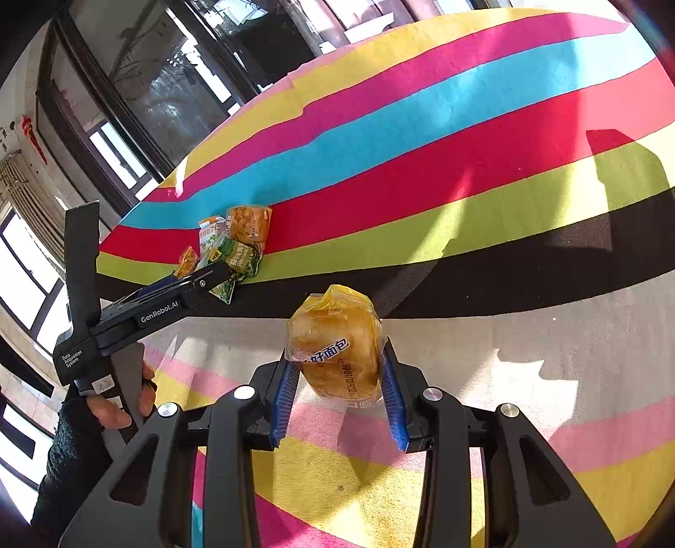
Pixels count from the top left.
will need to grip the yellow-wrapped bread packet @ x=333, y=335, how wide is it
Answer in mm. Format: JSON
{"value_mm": 38}

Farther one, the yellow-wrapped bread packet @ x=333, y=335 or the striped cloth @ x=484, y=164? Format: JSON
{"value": "striped cloth"}

